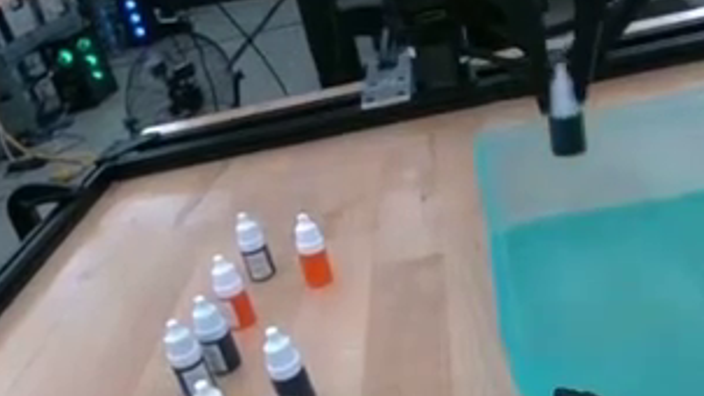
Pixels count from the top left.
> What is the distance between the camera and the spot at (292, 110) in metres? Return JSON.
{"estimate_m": 0.825}
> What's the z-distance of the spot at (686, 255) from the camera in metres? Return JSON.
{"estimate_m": 0.431}
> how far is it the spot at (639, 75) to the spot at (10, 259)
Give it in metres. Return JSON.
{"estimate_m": 0.590}
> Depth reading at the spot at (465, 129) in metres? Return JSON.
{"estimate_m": 0.699}
